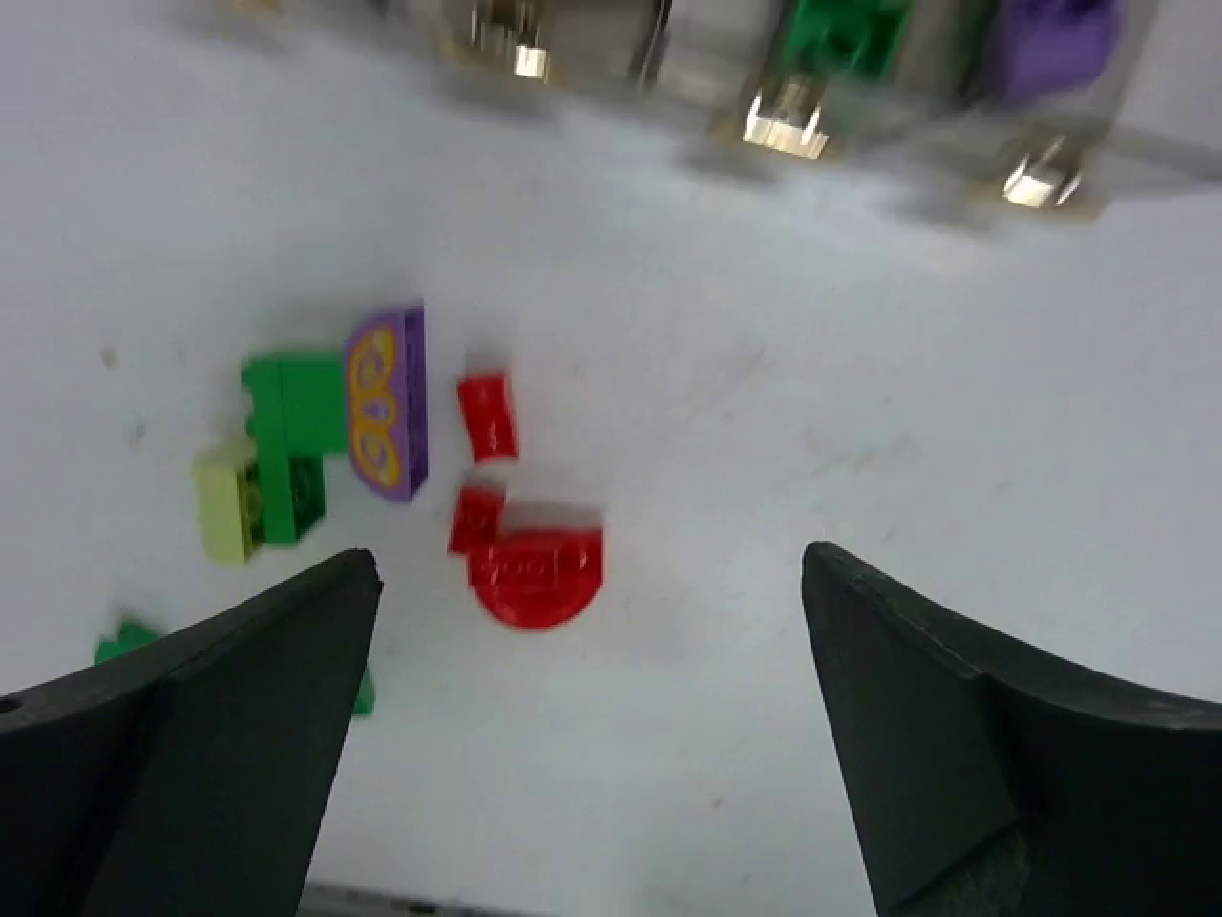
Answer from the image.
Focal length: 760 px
> Would a coin placed midway between the red lego at pixel (485, 400) and the pale yellow-green lego at pixel (226, 497) be on the right of the pale yellow-green lego at pixel (226, 497) in the photo?
Yes
> Splitting the photo down the middle, which half would be safe to throw away if the pale yellow-green lego at pixel (226, 497) is needed, right or left?
Right
> Which side of the purple lego at pixel (384, 354) would you tap to send it away from the middle of the picture, right or left?
Right
